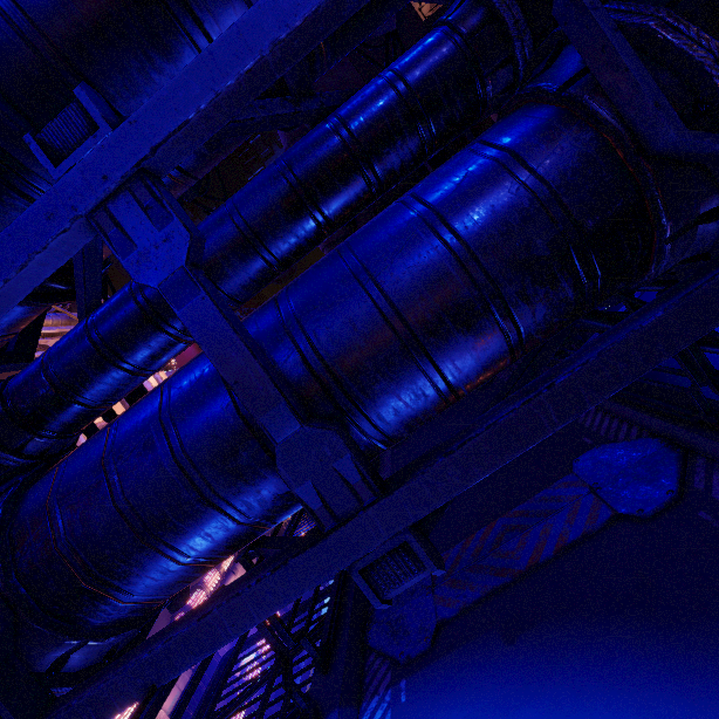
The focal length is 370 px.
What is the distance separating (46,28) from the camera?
6.53 ft

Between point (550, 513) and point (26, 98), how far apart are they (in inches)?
186

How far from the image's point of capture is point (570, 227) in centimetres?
189

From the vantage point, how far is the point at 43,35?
6.56 ft

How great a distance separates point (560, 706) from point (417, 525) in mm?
1283

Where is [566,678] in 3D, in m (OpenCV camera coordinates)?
(1.19, 1.83, 2.17)

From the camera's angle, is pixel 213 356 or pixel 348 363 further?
pixel 348 363

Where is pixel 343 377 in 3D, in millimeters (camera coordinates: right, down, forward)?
(-87, 99, 2071)

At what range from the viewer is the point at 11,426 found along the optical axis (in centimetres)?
307

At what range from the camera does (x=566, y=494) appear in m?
3.41

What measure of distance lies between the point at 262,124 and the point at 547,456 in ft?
13.6

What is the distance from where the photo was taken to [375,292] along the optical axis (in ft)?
6.71

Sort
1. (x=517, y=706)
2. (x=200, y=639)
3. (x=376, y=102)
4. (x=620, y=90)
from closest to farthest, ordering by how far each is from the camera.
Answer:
(x=620, y=90)
(x=200, y=639)
(x=517, y=706)
(x=376, y=102)

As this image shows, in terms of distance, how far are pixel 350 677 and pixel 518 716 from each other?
1468 mm

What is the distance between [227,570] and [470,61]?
26.6 m

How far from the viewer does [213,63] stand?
66.2 inches

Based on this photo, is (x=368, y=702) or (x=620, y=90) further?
(x=368, y=702)

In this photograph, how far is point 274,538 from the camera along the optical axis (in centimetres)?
331

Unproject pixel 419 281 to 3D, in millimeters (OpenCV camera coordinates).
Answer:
(320, -415, 1981)

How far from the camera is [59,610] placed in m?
2.41

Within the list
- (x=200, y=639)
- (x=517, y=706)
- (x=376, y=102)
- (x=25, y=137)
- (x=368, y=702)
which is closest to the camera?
(x=25, y=137)

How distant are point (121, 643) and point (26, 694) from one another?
2.04ft
